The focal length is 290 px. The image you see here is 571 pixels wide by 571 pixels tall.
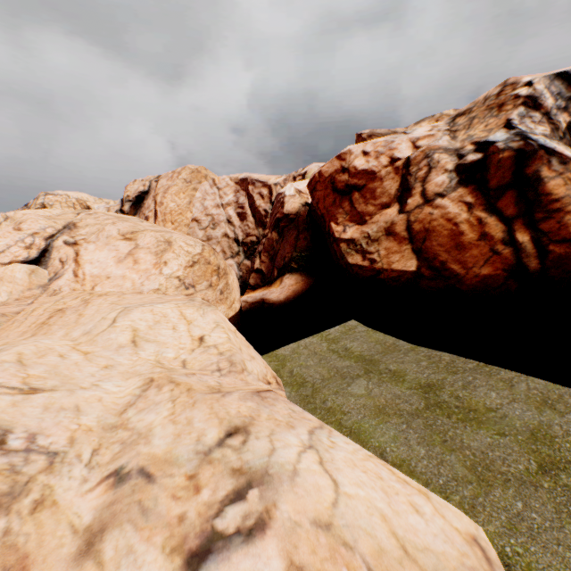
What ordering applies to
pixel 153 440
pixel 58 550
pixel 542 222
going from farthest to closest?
pixel 542 222 → pixel 153 440 → pixel 58 550

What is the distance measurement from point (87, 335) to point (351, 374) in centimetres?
1033

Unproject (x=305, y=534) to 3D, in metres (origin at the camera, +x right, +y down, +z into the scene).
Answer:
(0.29, 3.56, 4.08)

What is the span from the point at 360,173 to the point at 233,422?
80.9 ft

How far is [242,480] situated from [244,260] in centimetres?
4756

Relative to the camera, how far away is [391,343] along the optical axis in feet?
45.5

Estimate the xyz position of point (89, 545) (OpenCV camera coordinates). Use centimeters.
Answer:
(-259, 344, 378)

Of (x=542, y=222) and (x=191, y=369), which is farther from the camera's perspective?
(x=542, y=222)

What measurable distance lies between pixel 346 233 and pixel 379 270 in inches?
190

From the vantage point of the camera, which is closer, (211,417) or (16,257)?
(211,417)

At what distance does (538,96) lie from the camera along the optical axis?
1995 centimetres

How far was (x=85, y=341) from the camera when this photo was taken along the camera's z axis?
1021 cm

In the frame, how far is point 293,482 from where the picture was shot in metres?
4.77

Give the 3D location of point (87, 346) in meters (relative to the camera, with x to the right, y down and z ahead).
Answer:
(-6.73, 2.08, 9.73)

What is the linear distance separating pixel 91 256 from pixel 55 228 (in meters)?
4.07

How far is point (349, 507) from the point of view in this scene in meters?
4.79

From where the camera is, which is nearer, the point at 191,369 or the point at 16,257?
the point at 191,369

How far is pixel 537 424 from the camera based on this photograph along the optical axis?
24.2ft

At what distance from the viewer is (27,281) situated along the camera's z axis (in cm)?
1992

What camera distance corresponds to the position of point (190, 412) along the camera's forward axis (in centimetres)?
619

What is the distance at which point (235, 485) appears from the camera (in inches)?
181

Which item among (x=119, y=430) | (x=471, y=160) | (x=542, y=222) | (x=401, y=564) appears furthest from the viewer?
(x=471, y=160)

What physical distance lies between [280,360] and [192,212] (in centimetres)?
5105
